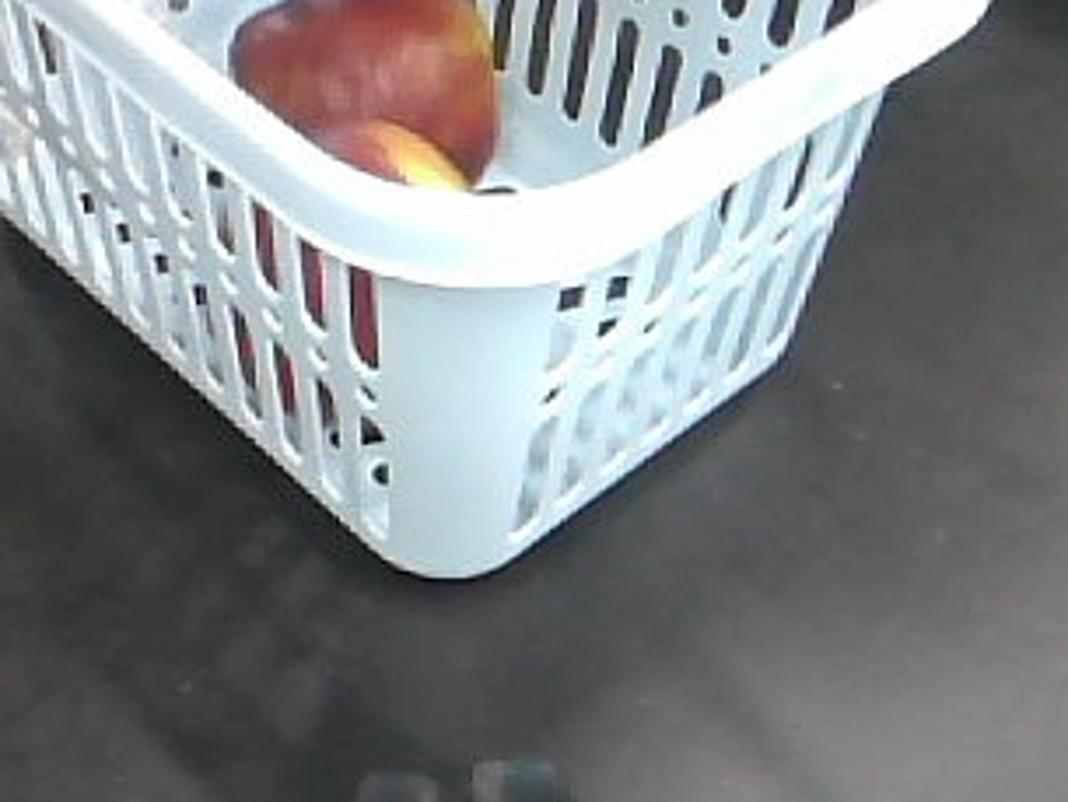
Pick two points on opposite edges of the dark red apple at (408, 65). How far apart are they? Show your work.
Physical size ≈ 7.5 cm
Endpoints: (250, 18), (495, 91)
Size in the image = √((495 - 250)² + (91 - 18)²) = 256 px
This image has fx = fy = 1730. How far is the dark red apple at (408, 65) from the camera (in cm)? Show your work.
Depth = focal length × physical size / size in the image = 1730 × 7.5 / 256 = 50.7 cm
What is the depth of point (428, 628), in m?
0.442
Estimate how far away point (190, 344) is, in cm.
44.8
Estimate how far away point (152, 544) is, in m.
0.456
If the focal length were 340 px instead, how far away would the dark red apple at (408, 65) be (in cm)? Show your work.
Depth = focal length × physical size / size in the image = 340 × 7.5 / 256 = 10.0 cm
